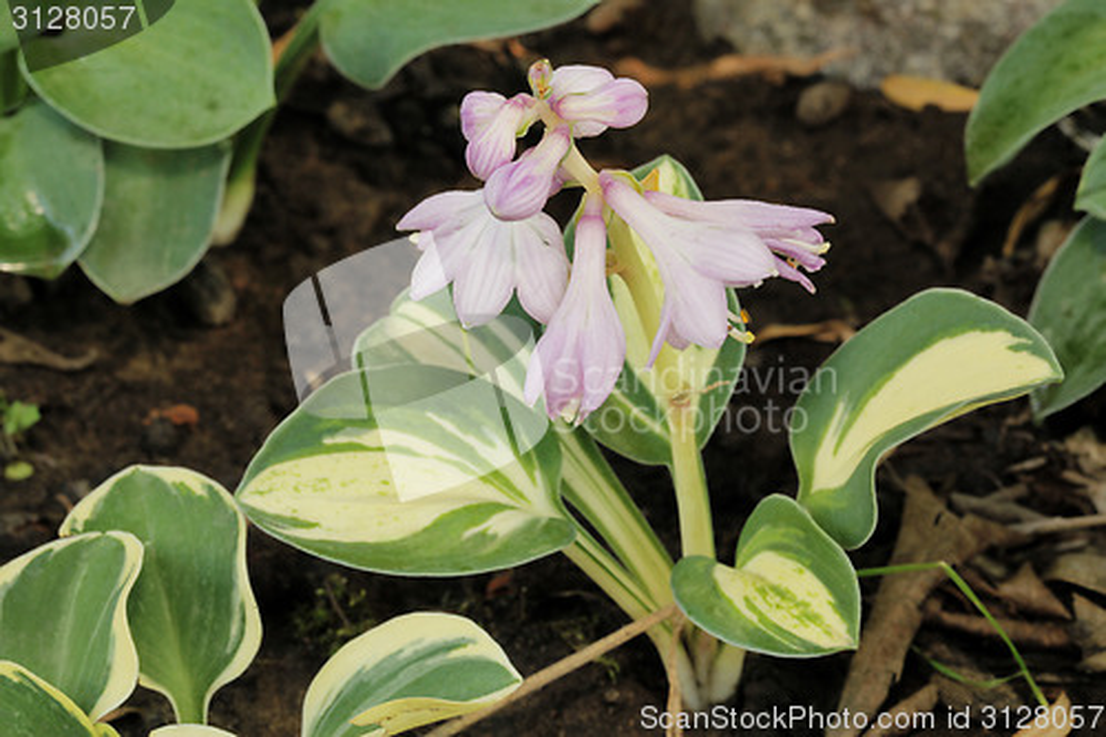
Which one's nearer, the variegated leaf seen at <410, 474> or the spot at <428, 18>?
the variegated leaf seen at <410, 474>

I'd like to know which is nearer the camera: the spot at <478, 12> or the spot at <536, 109>.
the spot at <536, 109>

What is the distance between the spot at <536, 109> and the spot at <478, 12>, measured point to point?
12.9 centimetres

Could you estimate how far the flower cluster seen at <536, 253> is from the camera?
28.1 centimetres

Let me know the depth of the hosta plant seen at <616, 381>.
30.0 centimetres

